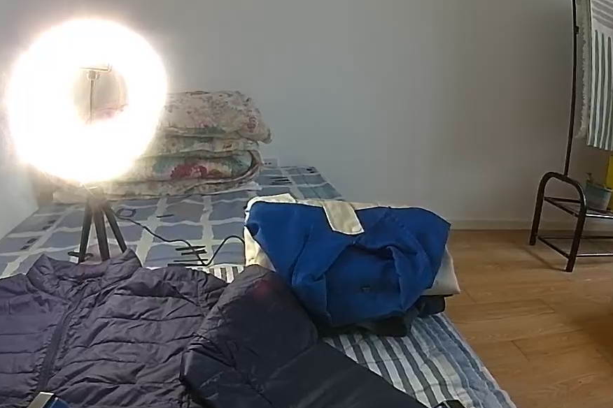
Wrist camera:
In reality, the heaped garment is 25 cm wide.
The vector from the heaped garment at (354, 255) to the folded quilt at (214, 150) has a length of 82 cm.
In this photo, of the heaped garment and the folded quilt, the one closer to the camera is the heaped garment.
